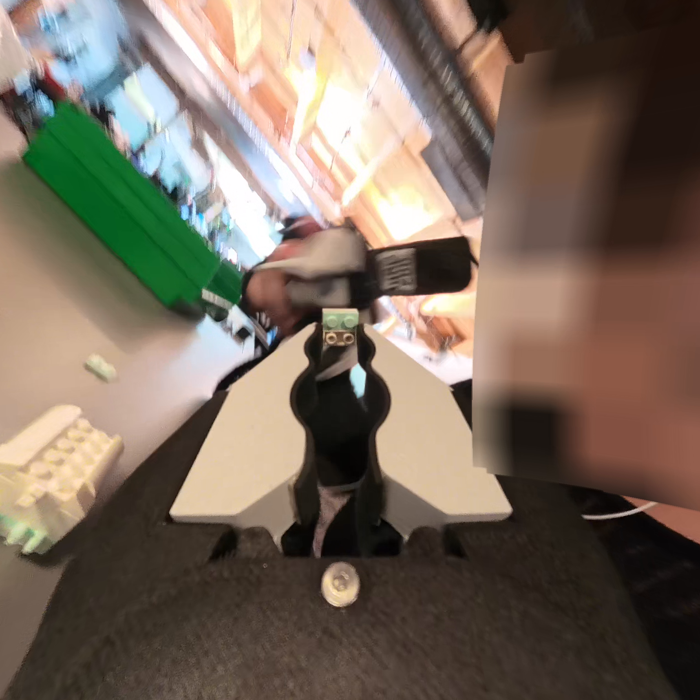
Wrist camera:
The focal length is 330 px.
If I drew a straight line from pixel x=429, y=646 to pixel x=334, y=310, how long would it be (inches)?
5 inches.
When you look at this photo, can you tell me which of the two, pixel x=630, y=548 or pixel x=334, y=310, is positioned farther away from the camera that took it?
Pixel x=630, y=548.
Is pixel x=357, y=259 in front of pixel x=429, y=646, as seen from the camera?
No.
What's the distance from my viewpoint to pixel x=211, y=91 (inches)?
199 inches.
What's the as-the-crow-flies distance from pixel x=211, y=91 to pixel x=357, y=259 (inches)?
256 inches.
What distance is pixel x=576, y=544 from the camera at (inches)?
2 inches.
